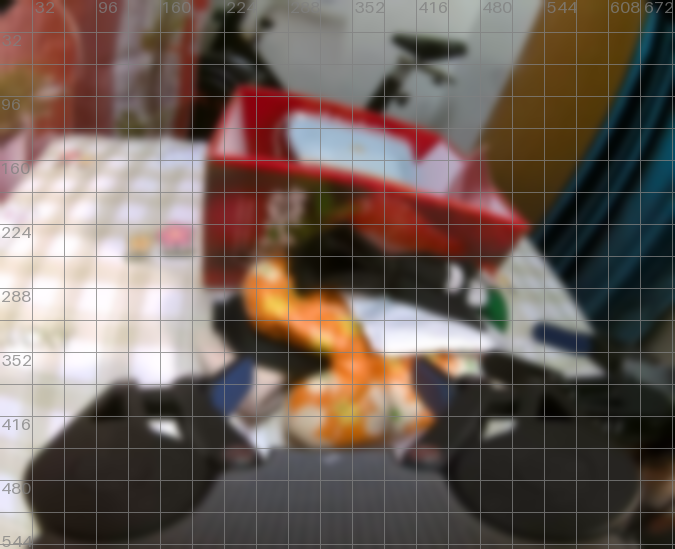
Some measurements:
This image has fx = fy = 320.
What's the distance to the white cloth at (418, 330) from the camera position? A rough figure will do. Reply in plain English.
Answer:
Along the camera's viewing axis, the white cloth at (418, 330) is 0.23 m out.
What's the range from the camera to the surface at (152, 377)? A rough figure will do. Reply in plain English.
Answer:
The surface at (152, 377) appears at a camera distance of 0.20 m.
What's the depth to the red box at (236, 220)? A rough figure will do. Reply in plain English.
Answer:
From the look of it, the red box at (236, 220) is 0.22 m from the camera.
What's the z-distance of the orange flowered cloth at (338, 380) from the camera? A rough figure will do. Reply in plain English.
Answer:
Along the camera's viewing axis, the orange flowered cloth at (338, 380) is 0.19 m out.
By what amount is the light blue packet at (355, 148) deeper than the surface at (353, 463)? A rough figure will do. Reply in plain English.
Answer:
Compared with the surface at (353, 463), the light blue packet at (355, 148) is farther from the lens by 0.30 m.
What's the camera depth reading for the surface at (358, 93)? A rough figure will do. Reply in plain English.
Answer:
In this image, the depth of the surface at (358, 93) is roughly 1.13 m.
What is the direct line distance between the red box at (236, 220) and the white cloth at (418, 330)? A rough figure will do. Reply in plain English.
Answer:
The distance of the red box at (236, 220) from the white cloth at (418, 330) is about 0.16 m.
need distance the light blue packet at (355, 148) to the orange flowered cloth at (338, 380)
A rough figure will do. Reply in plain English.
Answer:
The light blue packet at (355, 148) and the orange flowered cloth at (338, 380) are 0.29 m apart.
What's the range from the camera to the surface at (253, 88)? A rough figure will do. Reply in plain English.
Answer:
The estimated depth of the surface at (253, 88) from the camera is 0.33 m.
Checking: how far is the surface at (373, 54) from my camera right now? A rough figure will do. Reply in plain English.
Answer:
The surface at (373, 54) sits 1.01 m from the camera.
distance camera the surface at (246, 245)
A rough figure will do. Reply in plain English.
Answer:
The estimated depth of the surface at (246, 245) from the camera is 0.24 m.
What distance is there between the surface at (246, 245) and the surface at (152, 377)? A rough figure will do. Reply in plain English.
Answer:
The surface at (246, 245) and the surface at (152, 377) are 0.13 m apart.
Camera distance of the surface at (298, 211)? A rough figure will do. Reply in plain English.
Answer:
The photo places the surface at (298, 211) at a depth of 0.23 m.
